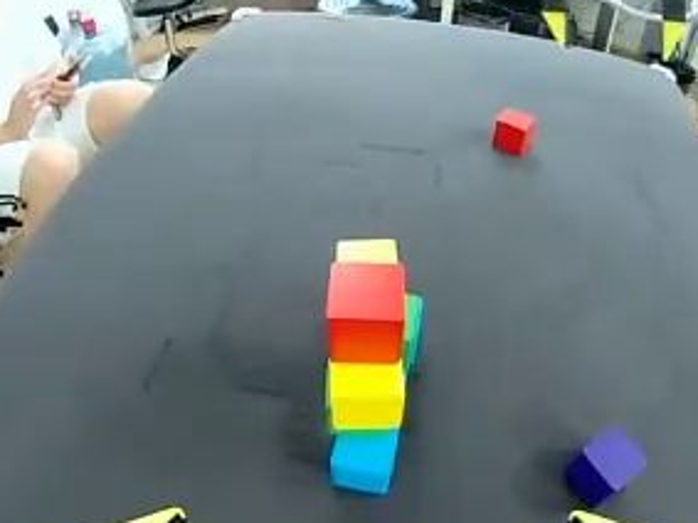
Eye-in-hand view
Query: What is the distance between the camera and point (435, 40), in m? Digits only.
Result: 0.684
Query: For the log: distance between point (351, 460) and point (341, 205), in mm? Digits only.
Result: 232
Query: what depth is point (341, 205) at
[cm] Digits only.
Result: 42.6
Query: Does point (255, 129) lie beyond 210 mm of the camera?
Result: yes
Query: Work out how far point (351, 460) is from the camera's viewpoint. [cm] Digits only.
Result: 24.4
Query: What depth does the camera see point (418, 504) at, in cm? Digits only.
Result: 25.5
